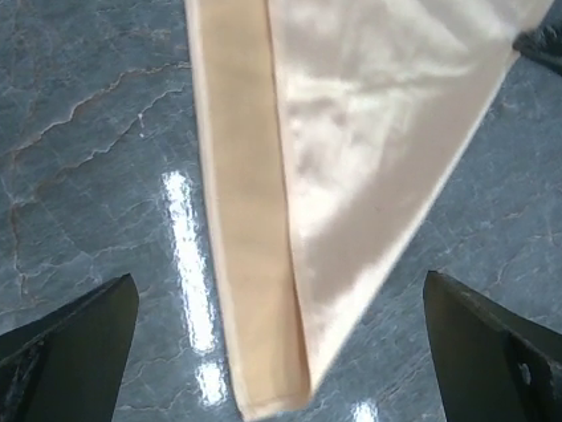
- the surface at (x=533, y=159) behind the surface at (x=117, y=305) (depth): 28 centimetres.
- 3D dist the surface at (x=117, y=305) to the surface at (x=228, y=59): 18 centimetres.
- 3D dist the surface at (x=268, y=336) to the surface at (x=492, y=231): 20 centimetres.
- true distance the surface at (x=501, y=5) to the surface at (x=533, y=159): 12 centimetres.
